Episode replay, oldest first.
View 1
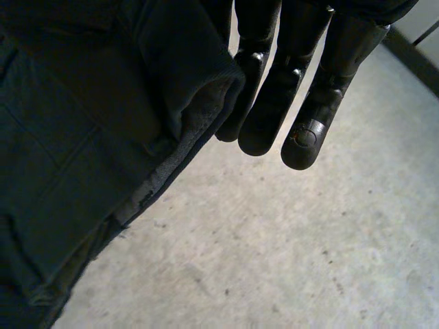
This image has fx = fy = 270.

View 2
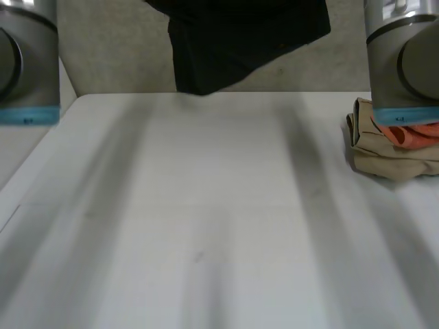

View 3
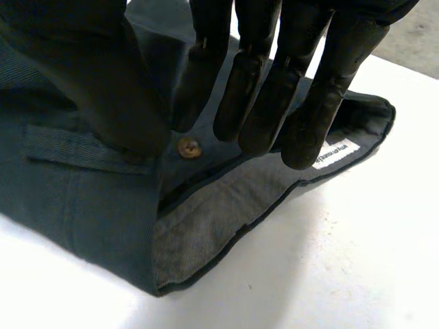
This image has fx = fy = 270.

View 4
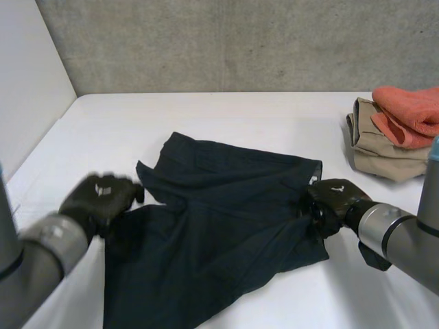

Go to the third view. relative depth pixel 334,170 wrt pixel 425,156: -54 millimetres
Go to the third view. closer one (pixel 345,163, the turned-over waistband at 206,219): The turned-over waistband at 206,219
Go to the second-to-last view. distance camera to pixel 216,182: 189 millimetres
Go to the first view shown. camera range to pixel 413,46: 1082 millimetres
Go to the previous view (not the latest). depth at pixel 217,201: 178 millimetres
